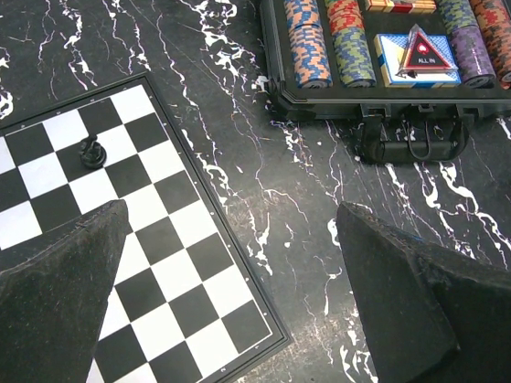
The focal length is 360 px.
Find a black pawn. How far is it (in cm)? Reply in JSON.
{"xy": [93, 154], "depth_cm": 34.0}
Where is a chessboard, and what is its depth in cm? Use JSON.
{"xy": [191, 318], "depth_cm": 32.1}
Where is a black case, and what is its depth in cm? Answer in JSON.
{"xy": [459, 106], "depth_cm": 41.0}
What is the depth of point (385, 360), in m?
0.103
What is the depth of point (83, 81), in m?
0.400
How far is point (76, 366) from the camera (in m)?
0.102
